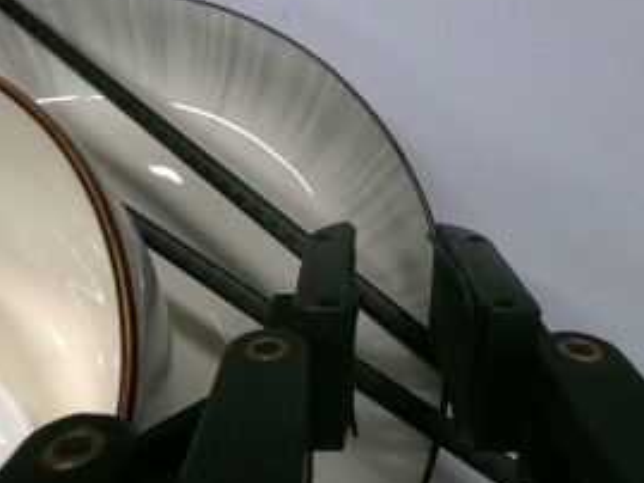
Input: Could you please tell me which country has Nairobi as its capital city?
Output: Kenya
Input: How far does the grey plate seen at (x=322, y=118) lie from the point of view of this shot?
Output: 13.8 centimetres from the camera.
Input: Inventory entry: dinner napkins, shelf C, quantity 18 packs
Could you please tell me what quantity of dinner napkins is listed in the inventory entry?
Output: 18 packs
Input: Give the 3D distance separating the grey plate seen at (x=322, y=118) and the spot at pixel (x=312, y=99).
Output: The distance is about 0.6 centimetres.
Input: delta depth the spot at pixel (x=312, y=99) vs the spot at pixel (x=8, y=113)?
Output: Estimated 5.2 centimetres.
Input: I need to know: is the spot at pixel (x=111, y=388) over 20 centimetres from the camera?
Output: nope
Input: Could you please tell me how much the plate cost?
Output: I'm sorry, but the plate's price can't be told from the photo.
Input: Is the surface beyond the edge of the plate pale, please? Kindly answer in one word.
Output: Yes
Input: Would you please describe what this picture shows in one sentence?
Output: A dark two-jawed gripper is seen over a pale plate with a grey-streaked rim, alongside part of a cream bowl with a brown edge and two long dark rods, on a pale surface.
